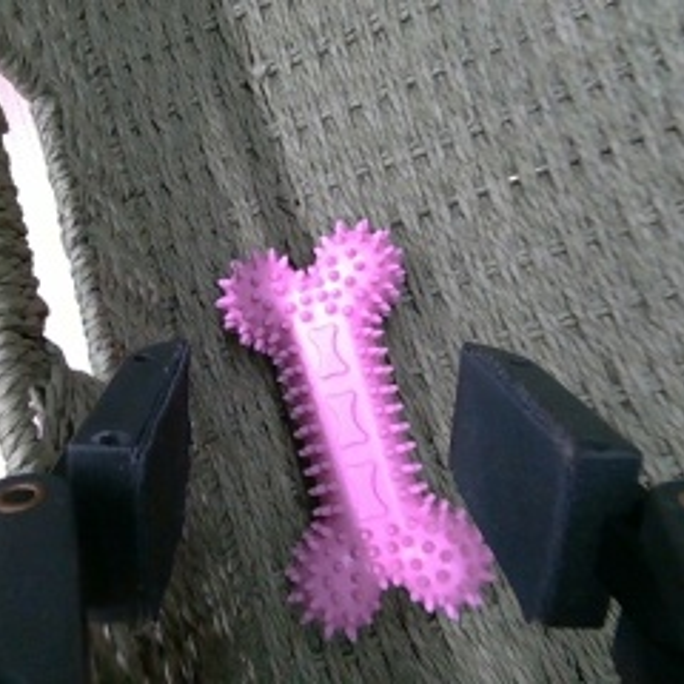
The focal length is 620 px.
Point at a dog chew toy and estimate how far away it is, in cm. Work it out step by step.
Position in the image: (351, 428)
Endpoints: (298, 272), (393, 582)
Apparent size = √((393 - 298)² + (582 - 272)²) = 324 px
Actual size ≈ 9.3 cm
Distance from the camera = focal length × actual size / apparent size = 620 × 9.3 / 324 = 17.8 cm
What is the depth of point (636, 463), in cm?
6.9
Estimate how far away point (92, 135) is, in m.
0.208
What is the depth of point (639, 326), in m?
0.195
